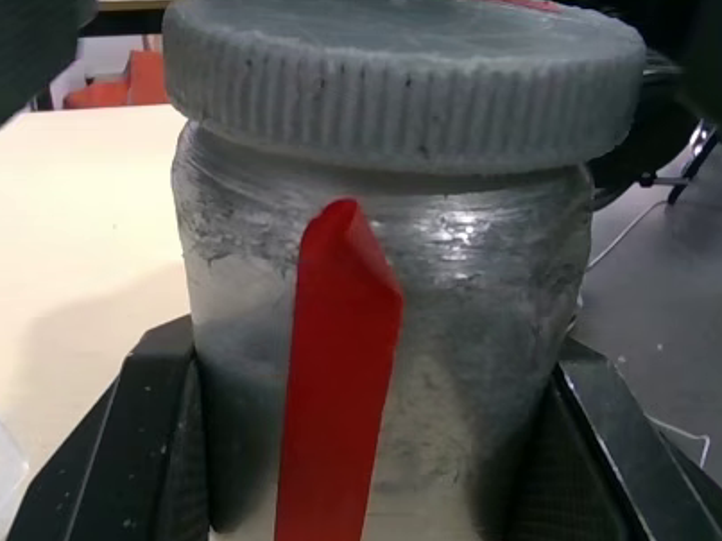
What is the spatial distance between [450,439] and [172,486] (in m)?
0.027

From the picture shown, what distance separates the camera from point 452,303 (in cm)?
6.4

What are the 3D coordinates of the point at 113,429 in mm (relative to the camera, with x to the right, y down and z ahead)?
(-24, 15, 66)

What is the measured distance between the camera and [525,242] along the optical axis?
0.214ft

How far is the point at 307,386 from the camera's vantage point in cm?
6.5

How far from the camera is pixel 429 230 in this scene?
62mm

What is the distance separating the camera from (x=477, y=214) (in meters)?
0.063

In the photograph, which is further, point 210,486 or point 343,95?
point 210,486

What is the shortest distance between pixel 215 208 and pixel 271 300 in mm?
10

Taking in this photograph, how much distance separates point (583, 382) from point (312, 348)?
3.1 centimetres

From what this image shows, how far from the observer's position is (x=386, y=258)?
62mm

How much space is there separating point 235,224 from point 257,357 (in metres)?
0.013

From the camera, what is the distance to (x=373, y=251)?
61mm

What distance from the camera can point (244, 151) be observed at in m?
0.064

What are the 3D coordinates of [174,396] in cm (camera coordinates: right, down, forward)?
(-1.9, 1.3, 7.0)

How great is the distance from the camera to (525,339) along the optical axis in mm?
69

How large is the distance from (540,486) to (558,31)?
0.153 ft

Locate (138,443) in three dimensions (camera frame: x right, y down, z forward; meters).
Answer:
(-0.021, 0.016, 0.064)
